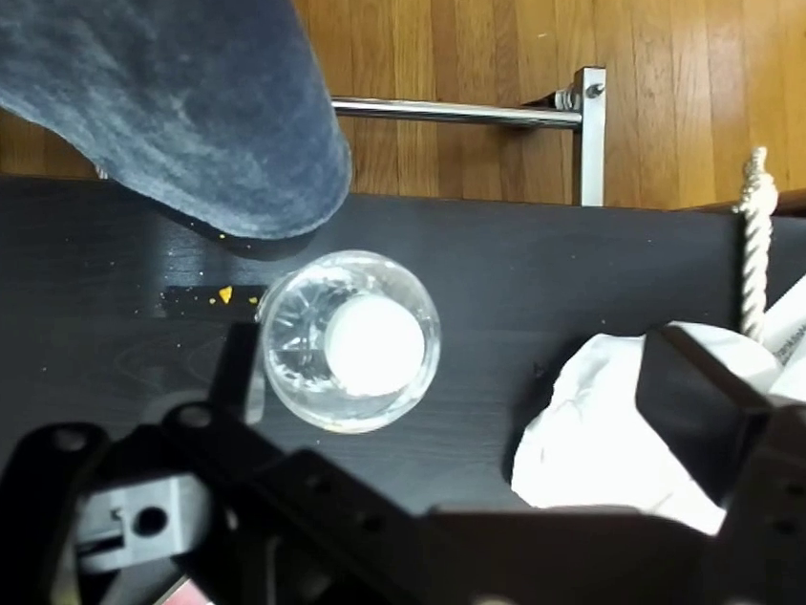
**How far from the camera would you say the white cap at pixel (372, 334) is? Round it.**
~21 centimetres

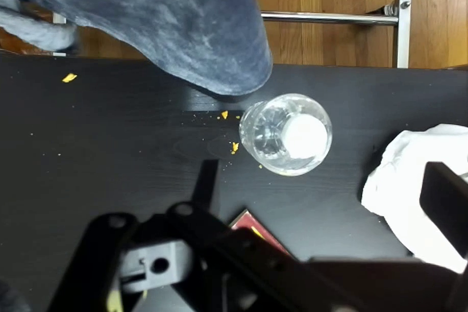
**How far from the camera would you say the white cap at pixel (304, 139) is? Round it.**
~25 centimetres

